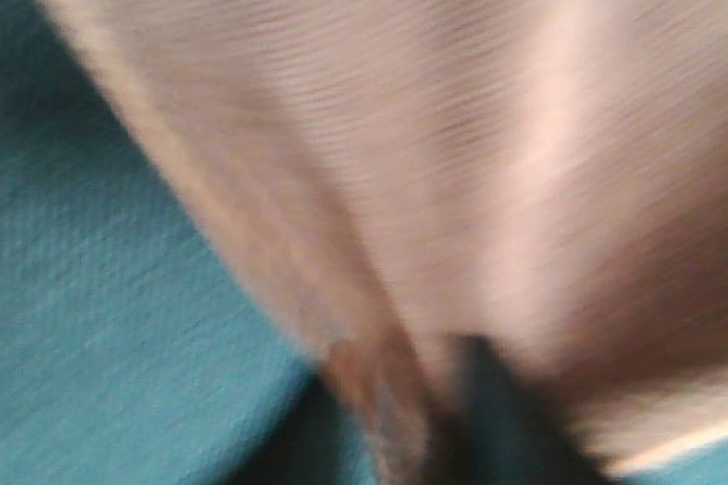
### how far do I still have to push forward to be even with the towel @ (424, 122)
Approximately 0.4 inches.

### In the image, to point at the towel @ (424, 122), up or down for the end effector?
Up.

